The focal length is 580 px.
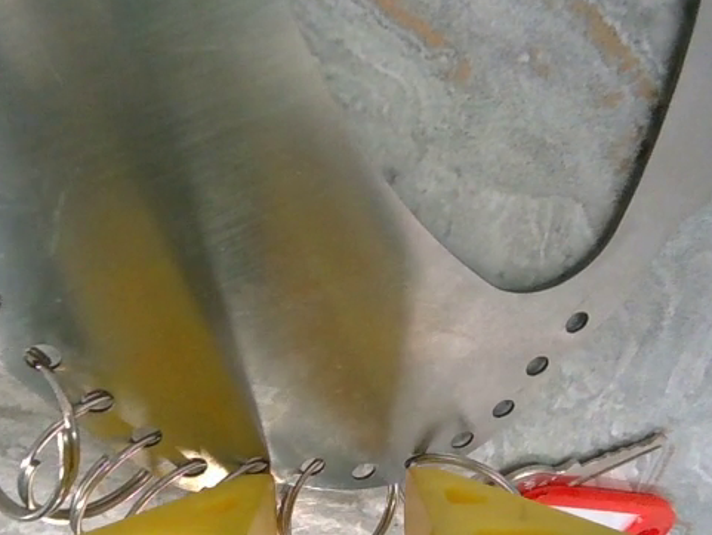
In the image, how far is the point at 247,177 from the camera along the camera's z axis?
0.237ft

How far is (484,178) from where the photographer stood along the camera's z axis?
80mm

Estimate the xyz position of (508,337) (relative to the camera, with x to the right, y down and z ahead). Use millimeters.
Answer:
(25, 11, 95)

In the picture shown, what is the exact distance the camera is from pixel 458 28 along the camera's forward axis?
0.228 ft

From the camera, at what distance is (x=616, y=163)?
0.084 metres

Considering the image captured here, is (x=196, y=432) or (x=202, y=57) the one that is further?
(x=196, y=432)

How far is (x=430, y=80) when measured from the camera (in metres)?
0.072

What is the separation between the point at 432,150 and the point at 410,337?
1.16 inches

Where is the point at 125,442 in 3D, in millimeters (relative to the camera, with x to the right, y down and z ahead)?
(-36, 27, 88)

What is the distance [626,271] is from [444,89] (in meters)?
0.045

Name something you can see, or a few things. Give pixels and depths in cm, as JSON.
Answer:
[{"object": "plate", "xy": [307, 221], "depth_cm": 7.7}]

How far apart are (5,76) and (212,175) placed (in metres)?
0.024

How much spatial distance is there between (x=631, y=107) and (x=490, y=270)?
0.096 feet

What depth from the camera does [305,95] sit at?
2.73 inches

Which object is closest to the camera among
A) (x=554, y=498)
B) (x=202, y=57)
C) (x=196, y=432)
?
(x=202, y=57)

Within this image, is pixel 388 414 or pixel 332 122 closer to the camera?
pixel 332 122

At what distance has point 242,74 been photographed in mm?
66

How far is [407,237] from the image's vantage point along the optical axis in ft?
0.268
